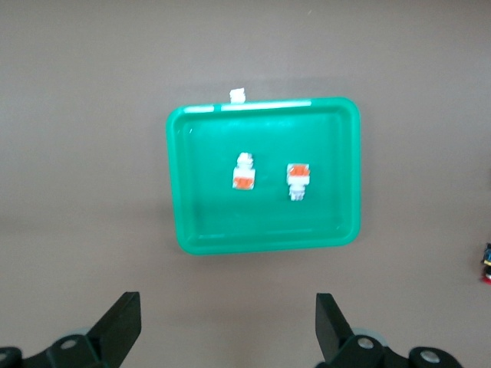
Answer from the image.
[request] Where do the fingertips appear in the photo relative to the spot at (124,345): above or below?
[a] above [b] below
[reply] [a] above
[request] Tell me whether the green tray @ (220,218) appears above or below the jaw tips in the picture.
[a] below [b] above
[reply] [b] above
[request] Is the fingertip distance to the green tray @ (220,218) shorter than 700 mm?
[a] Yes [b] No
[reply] [a] Yes
